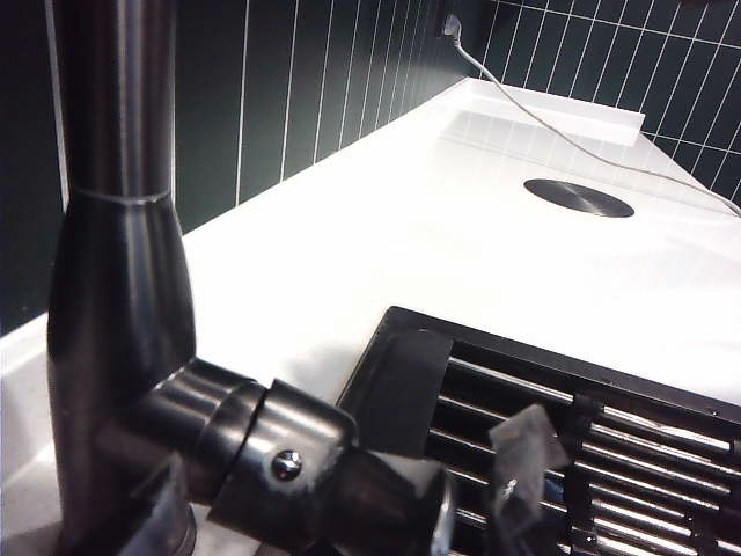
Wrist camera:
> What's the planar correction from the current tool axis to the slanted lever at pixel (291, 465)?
Left 15 millimeters, down 33 millimeters.
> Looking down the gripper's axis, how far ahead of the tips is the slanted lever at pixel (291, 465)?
35 millimeters.
